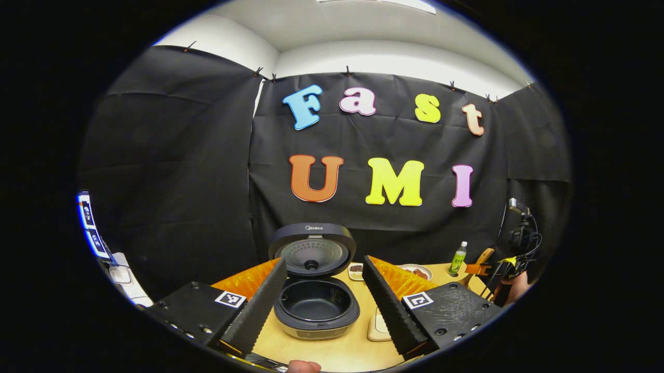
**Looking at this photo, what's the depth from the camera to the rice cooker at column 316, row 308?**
around 380 millimetres

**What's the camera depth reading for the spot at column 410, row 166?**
around 846 millimetres

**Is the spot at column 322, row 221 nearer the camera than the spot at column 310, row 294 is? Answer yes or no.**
no

